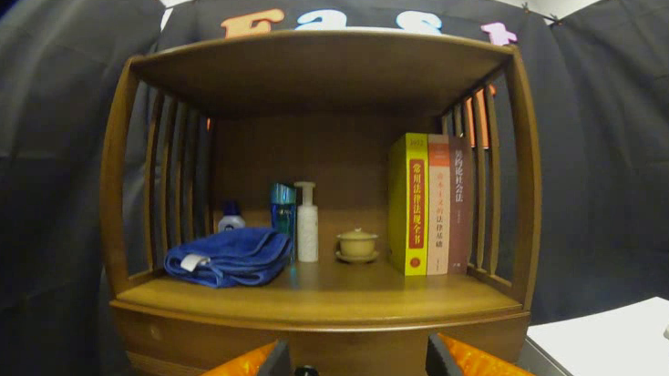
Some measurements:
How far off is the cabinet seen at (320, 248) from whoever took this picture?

27.1 in

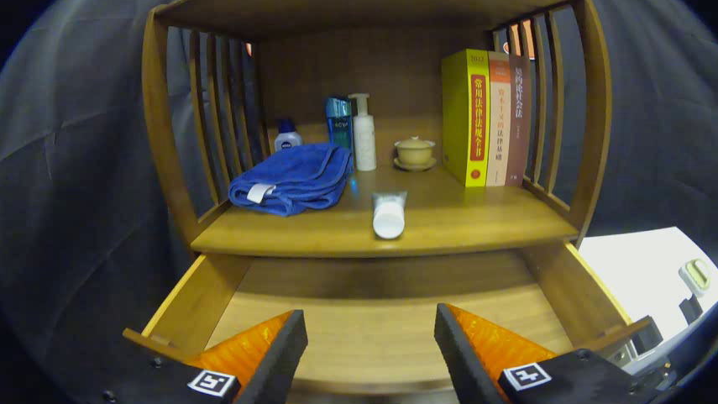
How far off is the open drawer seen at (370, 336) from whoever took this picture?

13.6 in

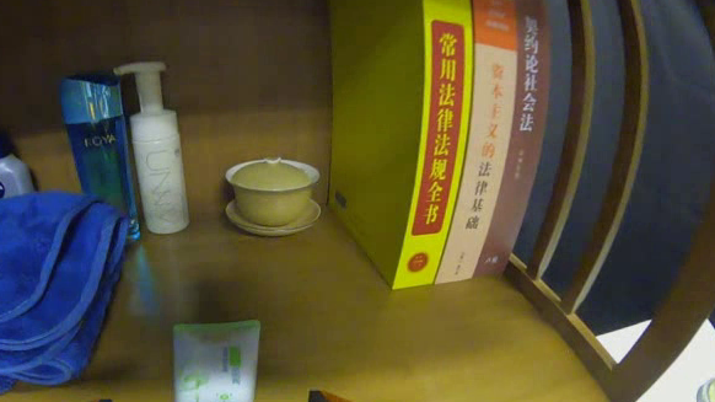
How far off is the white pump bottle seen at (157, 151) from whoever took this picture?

13.4 in

